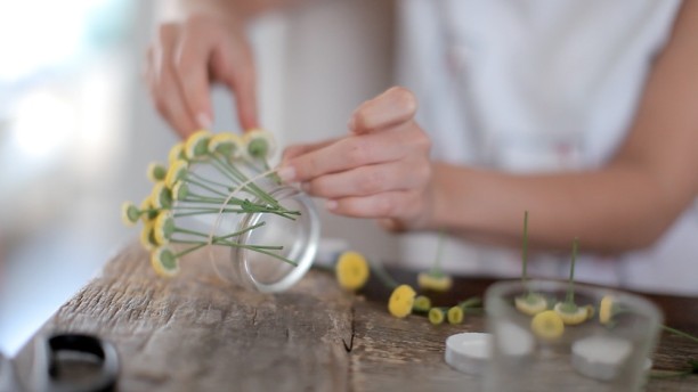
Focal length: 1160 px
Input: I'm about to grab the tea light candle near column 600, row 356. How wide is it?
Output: 3.1 centimetres
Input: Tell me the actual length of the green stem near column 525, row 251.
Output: 5.1 centimetres
